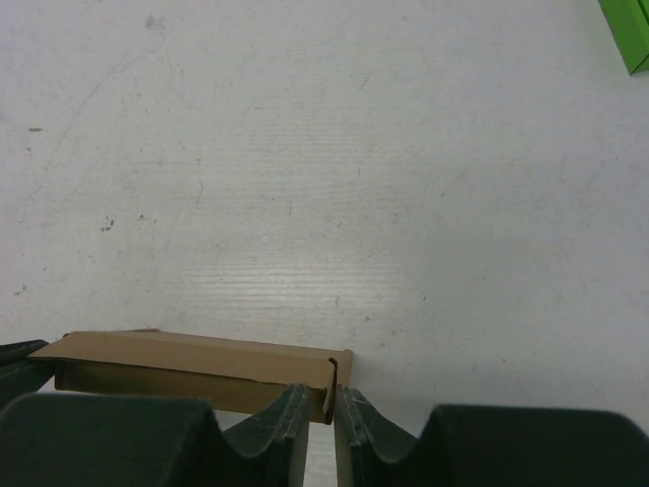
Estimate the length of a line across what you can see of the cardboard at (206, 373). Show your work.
Physical span ≈ 13.3 cm
Endpoints: (30, 356), (336, 386)
Span in pixels = √((336 - 30)² + (386 - 356)²) = 307 px
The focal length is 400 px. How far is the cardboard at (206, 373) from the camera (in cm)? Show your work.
Depth = focal length · physical span / span in pixels = 400 · 13.3 / 307 = 17.3 cm
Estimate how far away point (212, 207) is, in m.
0.273
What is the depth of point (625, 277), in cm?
22.9
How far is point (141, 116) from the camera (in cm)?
29.7
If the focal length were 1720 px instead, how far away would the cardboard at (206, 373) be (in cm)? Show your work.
Depth = focal length · physical span / span in pixels = 1720 · 13.3 / 307 = 74.5 cm
